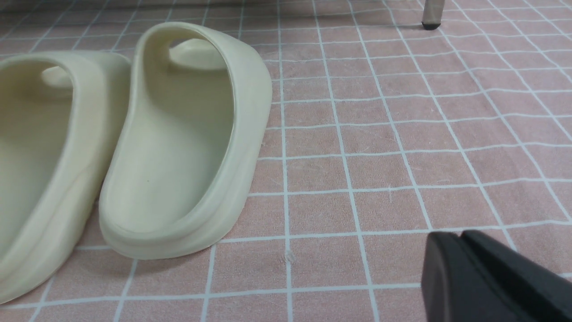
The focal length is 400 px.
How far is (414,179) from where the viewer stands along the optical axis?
32.2 centimetres

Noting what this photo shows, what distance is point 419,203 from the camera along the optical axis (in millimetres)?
303

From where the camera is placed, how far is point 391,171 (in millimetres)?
329

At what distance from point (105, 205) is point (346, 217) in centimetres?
17.0

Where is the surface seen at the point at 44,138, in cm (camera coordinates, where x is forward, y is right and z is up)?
(34.7, -20.6, 2.1)

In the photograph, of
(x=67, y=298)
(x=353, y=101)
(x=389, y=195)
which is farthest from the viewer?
(x=353, y=101)

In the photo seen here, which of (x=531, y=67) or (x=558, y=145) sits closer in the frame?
(x=558, y=145)

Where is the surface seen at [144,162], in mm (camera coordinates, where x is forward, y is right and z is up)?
(325, -113, 1)

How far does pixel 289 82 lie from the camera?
1.418 ft

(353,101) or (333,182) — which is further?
(353,101)

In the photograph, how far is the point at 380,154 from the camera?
1.131 feet

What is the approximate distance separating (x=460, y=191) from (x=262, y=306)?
0.17m

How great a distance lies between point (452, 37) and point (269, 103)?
256 millimetres

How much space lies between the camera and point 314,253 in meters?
0.28

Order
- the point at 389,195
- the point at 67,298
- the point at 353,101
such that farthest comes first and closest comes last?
the point at 353,101 → the point at 389,195 → the point at 67,298

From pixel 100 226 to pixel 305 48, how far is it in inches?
12.42

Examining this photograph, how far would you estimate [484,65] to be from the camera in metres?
0.44

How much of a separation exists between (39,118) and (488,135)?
391 millimetres

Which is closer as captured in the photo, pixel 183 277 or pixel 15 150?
pixel 183 277

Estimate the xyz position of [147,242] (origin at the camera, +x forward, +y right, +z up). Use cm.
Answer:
(26.3, -9.0, -5.1)

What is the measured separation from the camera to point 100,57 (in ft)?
1.17

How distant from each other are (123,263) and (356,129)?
0.22m

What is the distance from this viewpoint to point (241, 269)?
27.0 cm
